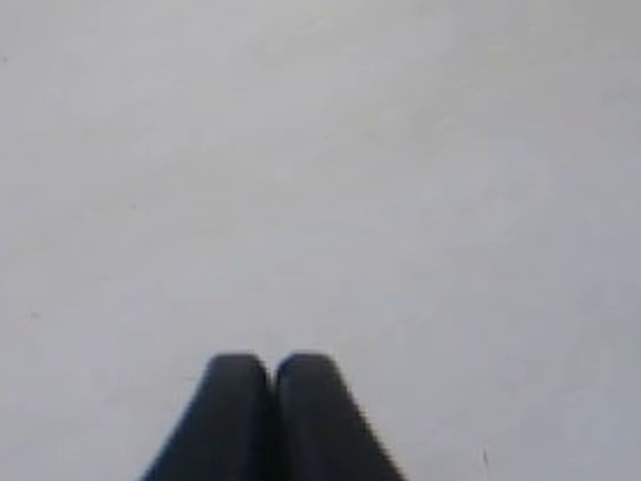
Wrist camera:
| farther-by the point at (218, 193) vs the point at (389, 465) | 37.6 cm |
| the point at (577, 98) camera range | 45.7 cm |
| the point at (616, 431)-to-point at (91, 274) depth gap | 8.0 cm |
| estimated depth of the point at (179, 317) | 44.0 cm |
